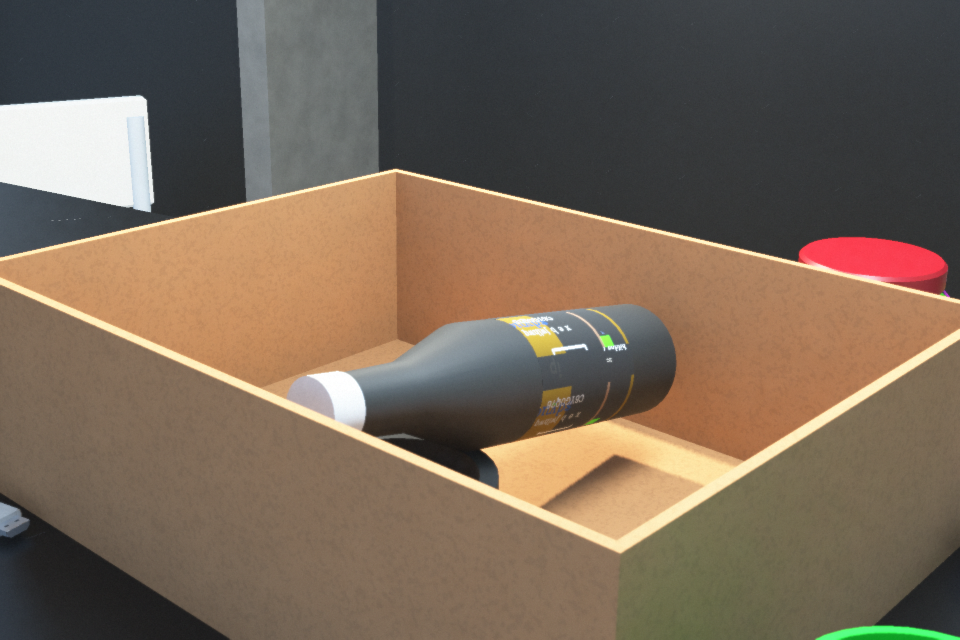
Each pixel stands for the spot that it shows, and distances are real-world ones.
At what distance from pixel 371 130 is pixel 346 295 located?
1972mm

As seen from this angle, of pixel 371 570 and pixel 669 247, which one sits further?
pixel 669 247

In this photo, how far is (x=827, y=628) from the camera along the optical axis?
20.21 inches

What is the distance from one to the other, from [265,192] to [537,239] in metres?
1.823

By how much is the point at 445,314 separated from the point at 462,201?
0.080 metres

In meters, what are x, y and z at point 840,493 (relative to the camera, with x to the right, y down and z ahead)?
(0.139, 0.067, 0.490)

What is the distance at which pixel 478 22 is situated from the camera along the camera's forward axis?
350.7 centimetres

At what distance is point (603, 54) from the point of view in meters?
3.439

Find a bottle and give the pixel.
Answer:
(505, 378)

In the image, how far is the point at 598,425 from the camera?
73.9cm

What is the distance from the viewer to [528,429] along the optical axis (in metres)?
0.591

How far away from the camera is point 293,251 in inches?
30.64

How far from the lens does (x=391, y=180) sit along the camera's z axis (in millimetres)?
827

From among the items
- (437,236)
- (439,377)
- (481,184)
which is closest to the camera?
(439,377)

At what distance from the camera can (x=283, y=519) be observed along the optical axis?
19.23 inches

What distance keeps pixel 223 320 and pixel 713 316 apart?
0.285 m

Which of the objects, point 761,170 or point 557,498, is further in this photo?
point 761,170

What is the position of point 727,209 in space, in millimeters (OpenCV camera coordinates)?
(680, -303, 3482)
